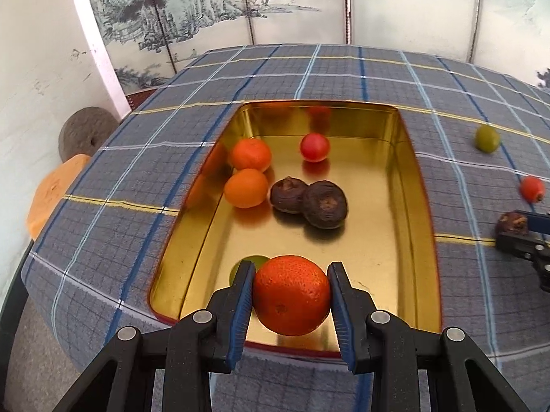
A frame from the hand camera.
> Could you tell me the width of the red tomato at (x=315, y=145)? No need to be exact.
3 cm
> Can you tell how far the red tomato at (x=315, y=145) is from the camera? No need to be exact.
25 cm
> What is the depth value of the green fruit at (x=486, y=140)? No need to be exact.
24 cm
